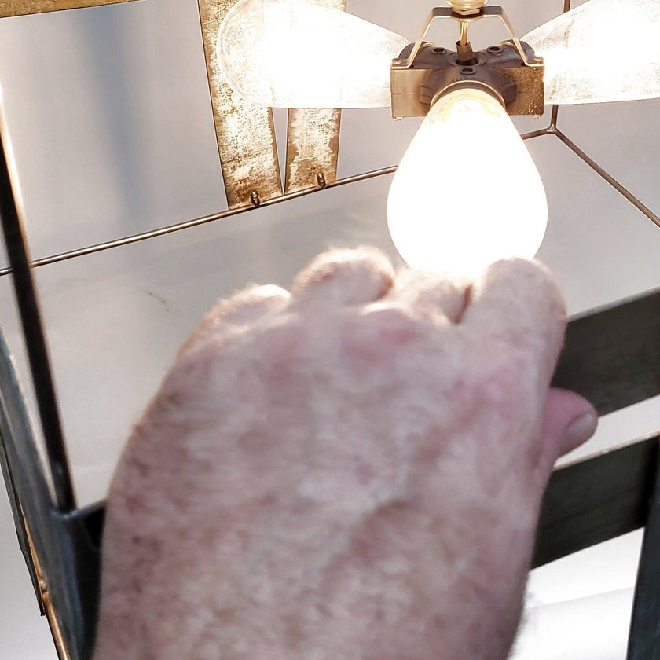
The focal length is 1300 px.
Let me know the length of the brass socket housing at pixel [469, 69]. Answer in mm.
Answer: I'd put the brass socket housing at pixel [469, 69] at 77 mm.
